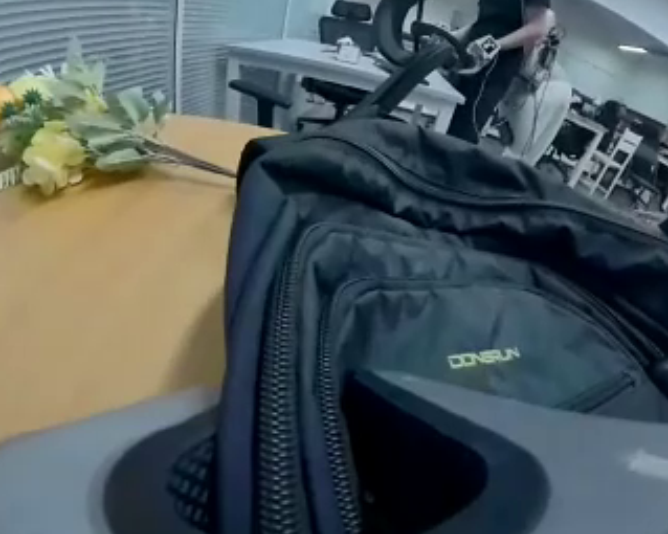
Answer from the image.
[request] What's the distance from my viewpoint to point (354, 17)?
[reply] Approx. 212.5 centimeters.
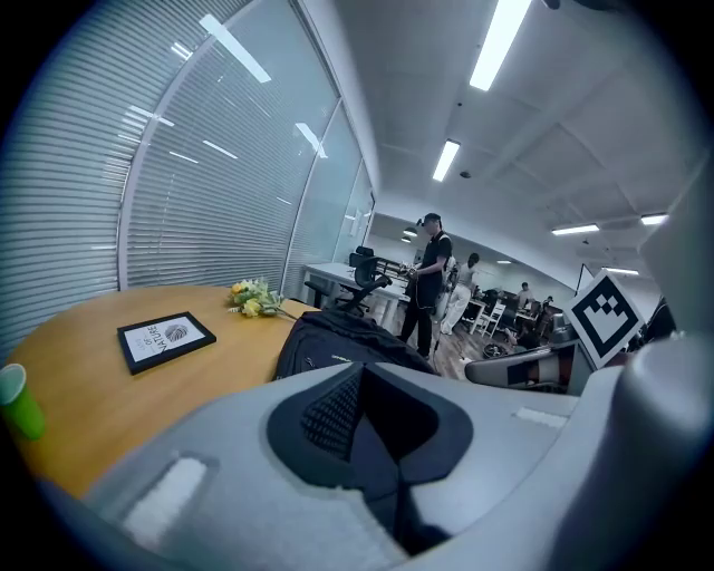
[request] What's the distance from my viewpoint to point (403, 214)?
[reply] Approx. 391.6 centimeters.
